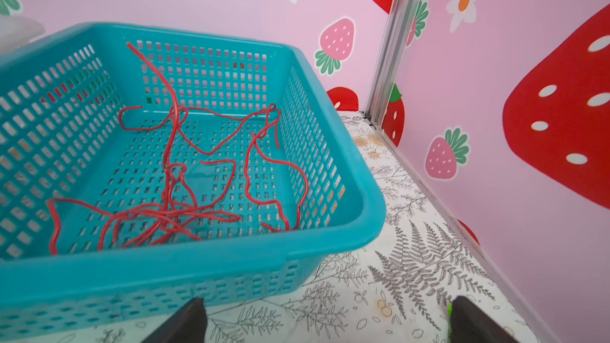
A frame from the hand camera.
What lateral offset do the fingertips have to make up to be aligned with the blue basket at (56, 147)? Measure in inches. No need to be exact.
left by 9 inches
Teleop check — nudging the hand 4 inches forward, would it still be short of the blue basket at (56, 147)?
yes
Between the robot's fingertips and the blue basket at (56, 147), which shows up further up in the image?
the blue basket at (56, 147)
